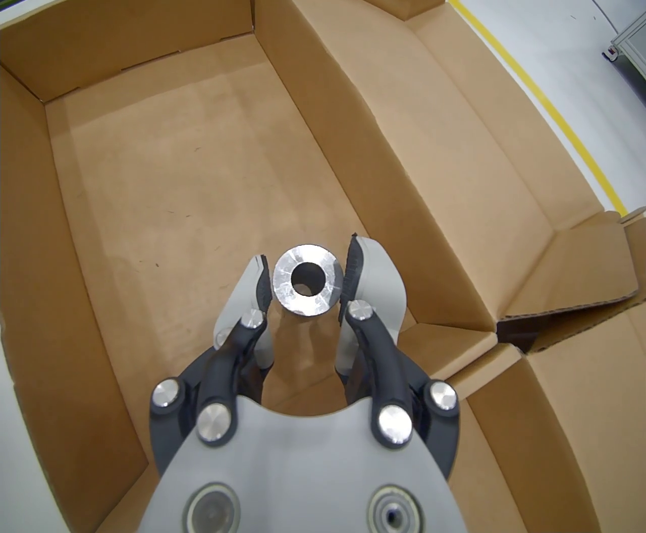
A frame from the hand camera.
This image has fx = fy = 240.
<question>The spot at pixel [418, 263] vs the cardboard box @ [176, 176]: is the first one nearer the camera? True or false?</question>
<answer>true</answer>
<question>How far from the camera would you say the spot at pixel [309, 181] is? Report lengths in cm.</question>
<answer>19.6</answer>
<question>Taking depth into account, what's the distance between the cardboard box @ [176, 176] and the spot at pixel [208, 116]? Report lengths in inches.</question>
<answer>2.4</answer>
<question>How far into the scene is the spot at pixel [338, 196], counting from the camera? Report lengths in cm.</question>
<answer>19.5</answer>
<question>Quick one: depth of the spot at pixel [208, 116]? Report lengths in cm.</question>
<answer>20.1</answer>
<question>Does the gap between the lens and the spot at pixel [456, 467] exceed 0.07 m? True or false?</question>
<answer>true</answer>
